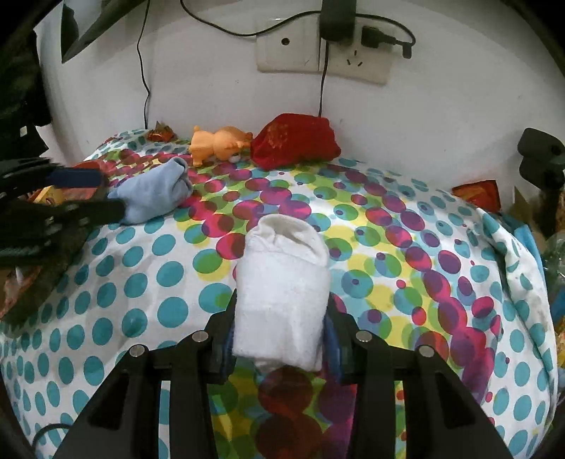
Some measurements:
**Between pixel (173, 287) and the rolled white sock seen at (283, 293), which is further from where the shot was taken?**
pixel (173, 287)

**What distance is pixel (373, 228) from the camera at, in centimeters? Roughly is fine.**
19 cm

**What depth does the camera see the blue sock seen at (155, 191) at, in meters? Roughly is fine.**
0.18 m

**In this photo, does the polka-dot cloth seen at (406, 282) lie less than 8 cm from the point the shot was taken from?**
no

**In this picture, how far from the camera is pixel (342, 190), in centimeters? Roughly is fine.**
23 cm

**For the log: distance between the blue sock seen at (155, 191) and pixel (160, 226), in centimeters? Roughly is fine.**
4 cm

